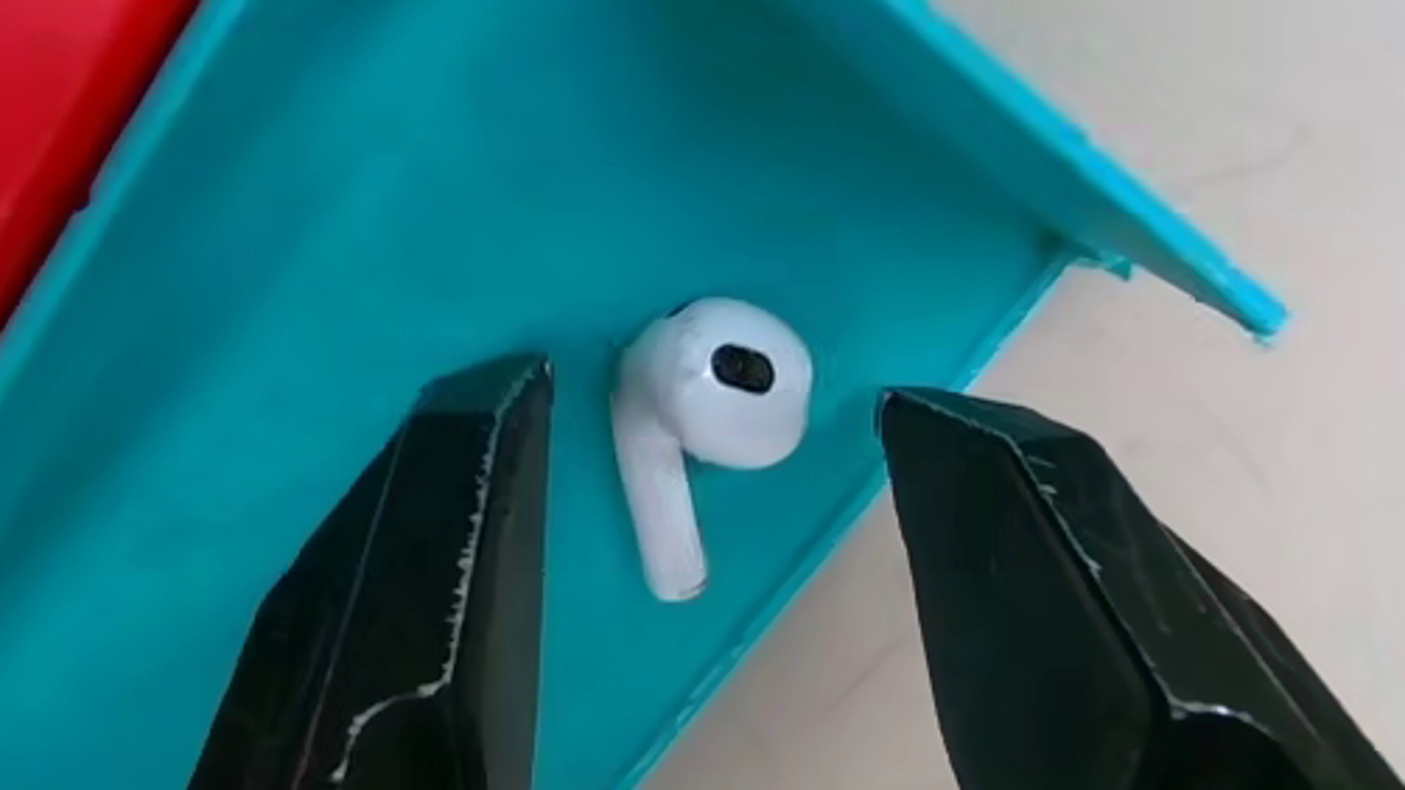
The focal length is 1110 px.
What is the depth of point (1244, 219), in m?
0.120
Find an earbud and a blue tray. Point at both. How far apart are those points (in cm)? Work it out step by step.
Earbud: at (717, 382), depth: about 10.3 cm
Blue tray: at (535, 74), depth: about 10.7 cm
Difference across the image: about 3.4 cm
Depth difference = 10.7 - 10.3 = 0.4 cm
Straight-line distance = sqrt(difference across the image^2 + depth difference^2) = sqrt(3.4^2 + 0.4^2) = 3.4 cm
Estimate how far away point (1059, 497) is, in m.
0.075
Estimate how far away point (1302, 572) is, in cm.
13.2
